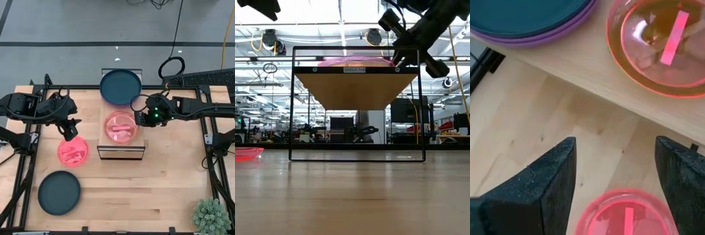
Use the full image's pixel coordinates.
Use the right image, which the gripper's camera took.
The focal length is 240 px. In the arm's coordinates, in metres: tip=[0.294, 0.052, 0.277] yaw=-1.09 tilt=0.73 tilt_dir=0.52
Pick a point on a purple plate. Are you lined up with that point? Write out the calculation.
Purple plate: pixel (548, 38)
Where the gripper would land if it went straight down: (614, 184)
Offset right in the image ≈ -0.072 m
Offset up in the image ≈ 0.148 m
Image right, in the arm's axes = (cos(yaw), sin(yaw)) = (cos(-1.09), sin(-1.09)) = (0.462, -0.887)
Image up, in the arm's axes = (-sin(yaw), cos(yaw)) = (0.887, 0.462)
Move = offset right × image right + offset up × image up = -0.072 × (0.462, -0.887) + 0.148 × (0.887, 0.462) = (0.098, 0.132) m
Target = tip + move = (0.294, 0.052) + (0.098, 0.132) = (0.392, 0.184) m
Length of the move = √(0.098² + 0.132²) = 0.164 m
Lined up (within 0.02 m)? 0.164 ≥ 0.02, so no
